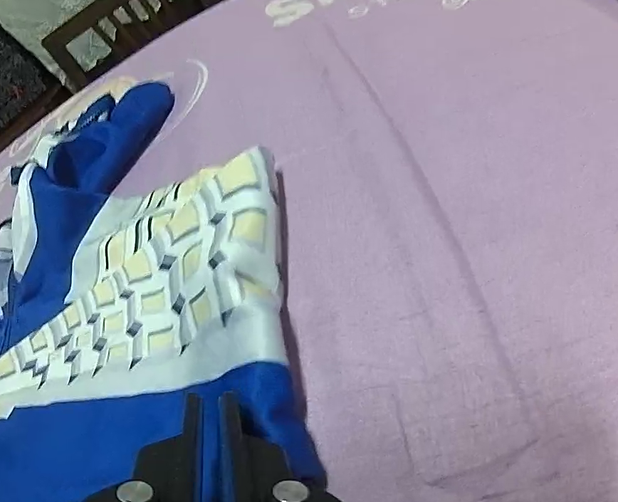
<question>Is the blue garment at column 68, row 460 more than 8.2 cm from where the picture was taken? Write 1 for yes and 0 for no.</question>
<answer>1</answer>
